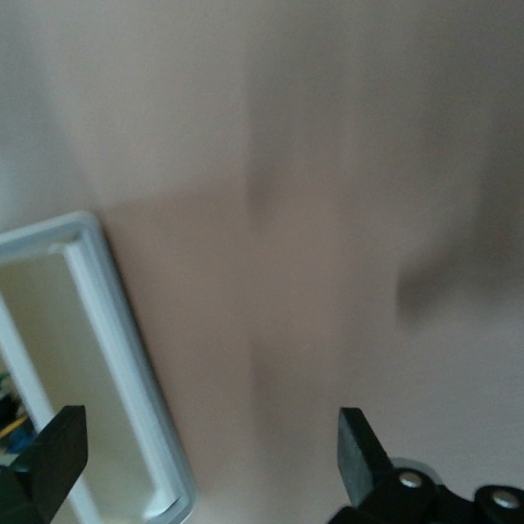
**Question:** How far do I need to slide sideways to line up with the button at pixel column 0, row 410 in centimetres?
**Answer:** 18.5 cm left

**Question:** Say the depth of the button at pixel column 0, row 410. I need it in centimetres.
**Answer:** 34.6 cm

